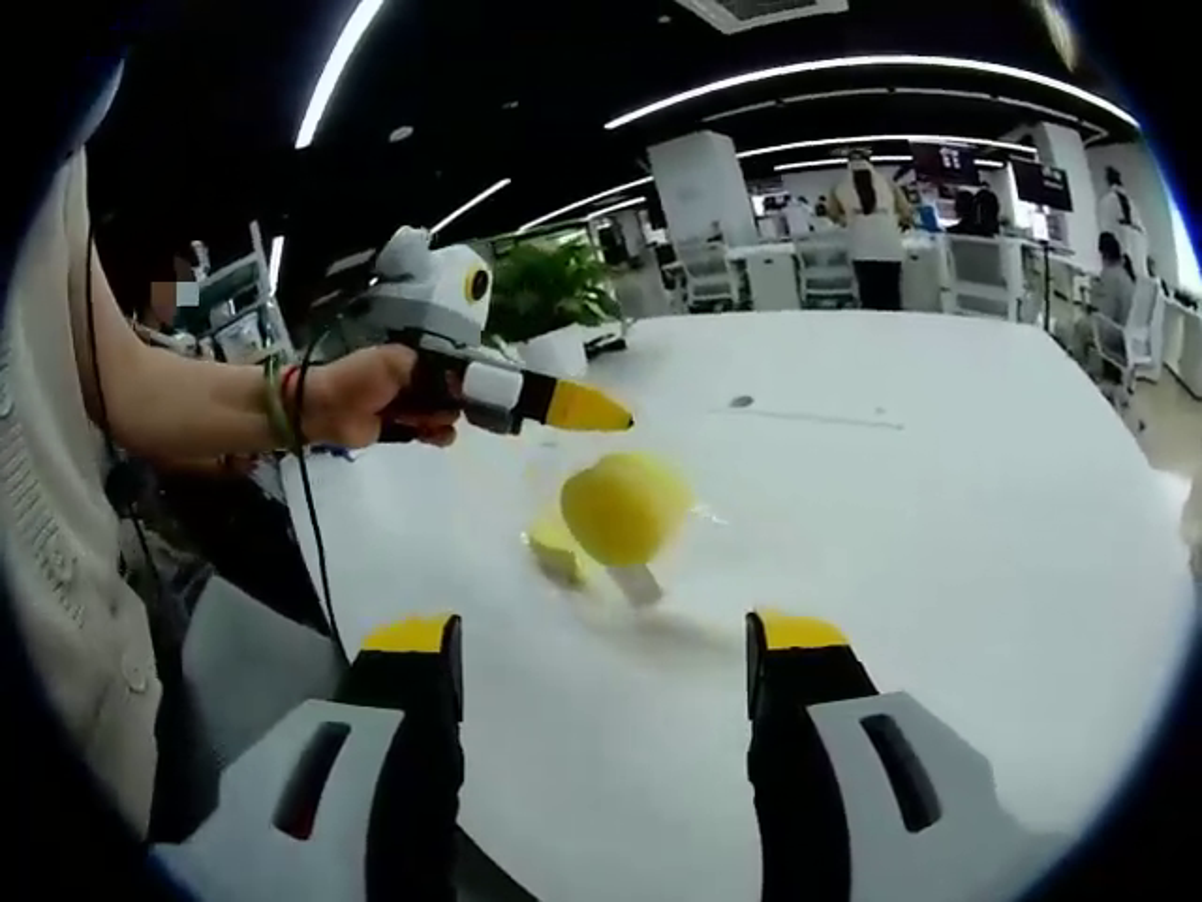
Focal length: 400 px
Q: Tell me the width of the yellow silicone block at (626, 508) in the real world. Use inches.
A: 3.1 in
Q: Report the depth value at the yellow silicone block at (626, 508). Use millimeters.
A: About 243 mm.
